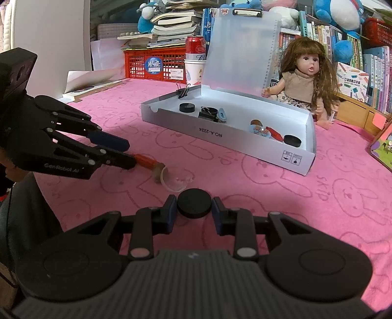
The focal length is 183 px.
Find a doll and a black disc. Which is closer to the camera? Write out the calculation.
Doll: pixel (304, 83), depth: about 40.0 cm
Black disc: pixel (194, 205), depth: about 14.8 cm
Compare the depths: 14.8 < 40.0
Closer to the camera: black disc
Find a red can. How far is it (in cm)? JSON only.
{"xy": [195, 48], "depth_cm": 50.5}
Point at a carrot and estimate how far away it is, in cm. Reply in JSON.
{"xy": [146, 160], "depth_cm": 21.6}
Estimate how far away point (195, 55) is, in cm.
52.1
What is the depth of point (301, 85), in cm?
40.6
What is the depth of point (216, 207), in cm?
11.3
